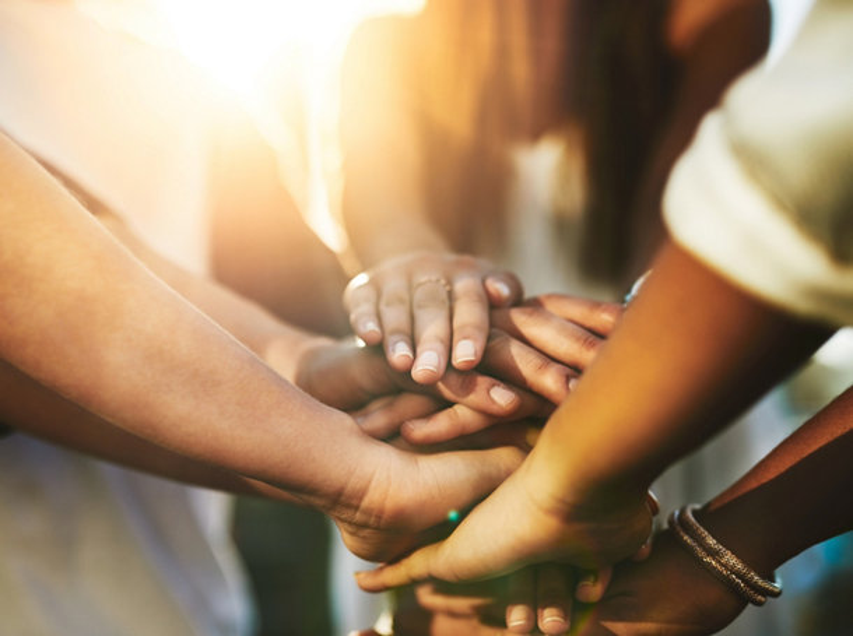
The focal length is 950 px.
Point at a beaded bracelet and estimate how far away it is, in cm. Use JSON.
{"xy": [720, 559], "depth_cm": 46.6}
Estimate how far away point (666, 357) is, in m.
0.375
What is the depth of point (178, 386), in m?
0.426
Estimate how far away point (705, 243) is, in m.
0.351
